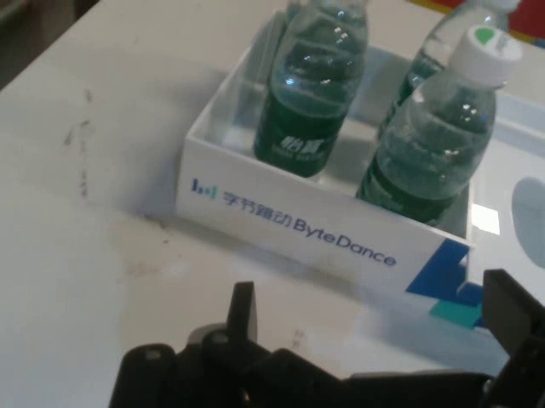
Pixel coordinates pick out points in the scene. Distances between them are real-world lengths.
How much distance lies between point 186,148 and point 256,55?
0.464 ft

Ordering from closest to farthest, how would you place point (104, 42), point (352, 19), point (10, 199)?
point (352, 19) < point (10, 199) < point (104, 42)

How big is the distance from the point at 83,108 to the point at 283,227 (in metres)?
0.21

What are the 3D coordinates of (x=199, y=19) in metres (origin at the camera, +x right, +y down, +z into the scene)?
(-0.080, -0.201, 0.563)

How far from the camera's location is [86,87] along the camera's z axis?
45.1cm

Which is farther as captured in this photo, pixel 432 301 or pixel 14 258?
pixel 432 301

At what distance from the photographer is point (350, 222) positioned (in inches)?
13.23

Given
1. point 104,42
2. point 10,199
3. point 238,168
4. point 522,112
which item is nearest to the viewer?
point 238,168

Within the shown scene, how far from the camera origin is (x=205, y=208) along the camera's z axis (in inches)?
14.45

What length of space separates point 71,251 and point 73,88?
0.17 meters

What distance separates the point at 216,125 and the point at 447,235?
18.4cm

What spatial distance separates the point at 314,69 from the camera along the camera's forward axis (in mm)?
321

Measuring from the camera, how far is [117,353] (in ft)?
1.01

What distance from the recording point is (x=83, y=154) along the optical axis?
40.1 cm

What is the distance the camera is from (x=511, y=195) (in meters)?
0.37

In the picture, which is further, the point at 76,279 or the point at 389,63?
the point at 389,63

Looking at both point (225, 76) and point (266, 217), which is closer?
point (266, 217)

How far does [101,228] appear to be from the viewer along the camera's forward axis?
0.36 m

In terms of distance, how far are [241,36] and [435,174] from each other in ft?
1.09

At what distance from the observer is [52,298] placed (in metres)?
0.32

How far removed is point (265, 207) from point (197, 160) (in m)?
0.06

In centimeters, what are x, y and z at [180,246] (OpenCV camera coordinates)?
(-6.6, 3.1, 36.6)

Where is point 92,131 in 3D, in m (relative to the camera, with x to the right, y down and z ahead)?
(-0.146, -0.058, 0.419)
